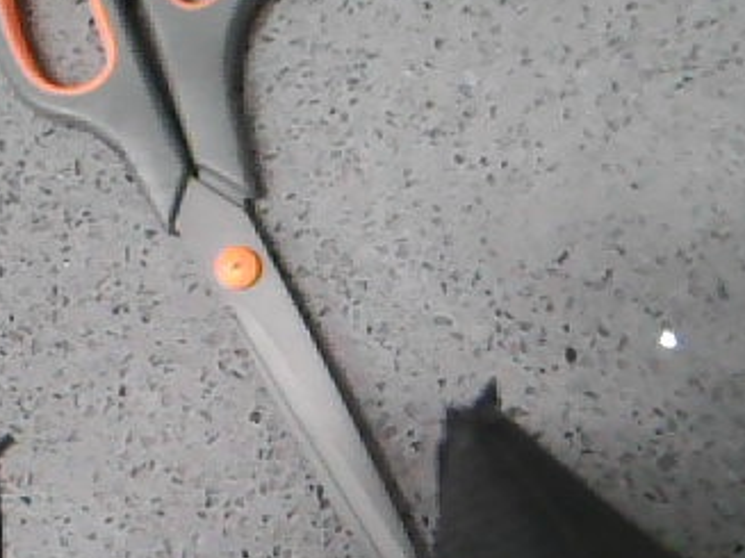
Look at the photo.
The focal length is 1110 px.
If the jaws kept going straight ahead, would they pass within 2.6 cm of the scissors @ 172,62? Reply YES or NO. YES
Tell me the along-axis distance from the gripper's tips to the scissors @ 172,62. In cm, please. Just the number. 16
